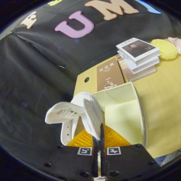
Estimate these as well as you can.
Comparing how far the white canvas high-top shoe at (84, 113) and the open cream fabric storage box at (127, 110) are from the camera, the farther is the open cream fabric storage box.
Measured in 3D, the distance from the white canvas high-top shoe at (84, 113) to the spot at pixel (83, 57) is 84.9 cm.
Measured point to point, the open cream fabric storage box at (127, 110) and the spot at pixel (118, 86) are 15.2 cm apart.
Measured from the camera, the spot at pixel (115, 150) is 5.6 cm away.
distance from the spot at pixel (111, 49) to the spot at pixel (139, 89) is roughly 59.0 cm
